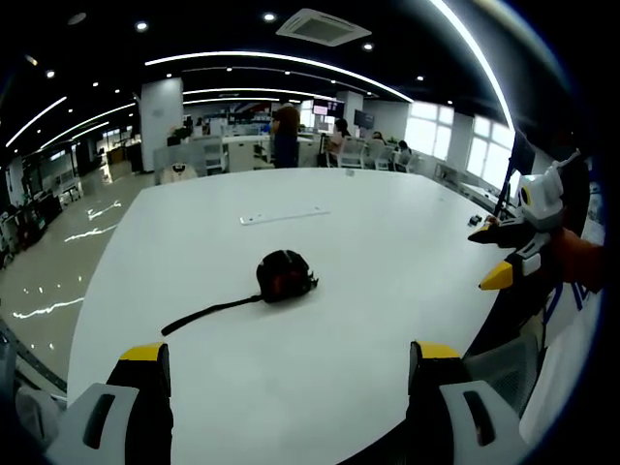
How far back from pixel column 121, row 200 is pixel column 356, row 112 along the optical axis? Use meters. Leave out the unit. 0.72
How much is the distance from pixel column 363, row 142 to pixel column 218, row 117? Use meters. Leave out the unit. 4.73
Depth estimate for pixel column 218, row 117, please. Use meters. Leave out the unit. 5.15
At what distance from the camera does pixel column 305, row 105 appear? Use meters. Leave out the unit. 5.63
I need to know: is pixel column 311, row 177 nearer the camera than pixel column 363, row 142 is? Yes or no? Yes.
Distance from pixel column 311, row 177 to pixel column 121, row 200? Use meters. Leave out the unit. 3.67
